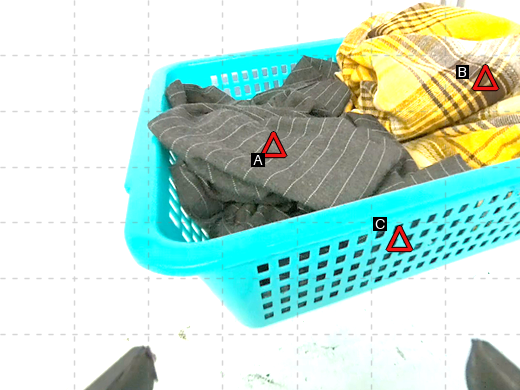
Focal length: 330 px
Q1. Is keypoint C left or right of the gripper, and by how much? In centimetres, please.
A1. 5.6 cm right

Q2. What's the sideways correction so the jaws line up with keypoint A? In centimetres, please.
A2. 1.8 cm left

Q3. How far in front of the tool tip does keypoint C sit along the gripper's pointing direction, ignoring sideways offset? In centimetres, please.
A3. about 9.1 cm

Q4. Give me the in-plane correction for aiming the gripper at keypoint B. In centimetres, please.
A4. 14.1 cm right / 3.7 cm up

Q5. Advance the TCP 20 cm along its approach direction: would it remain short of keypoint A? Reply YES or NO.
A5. NO

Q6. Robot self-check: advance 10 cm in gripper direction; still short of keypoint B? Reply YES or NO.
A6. YES

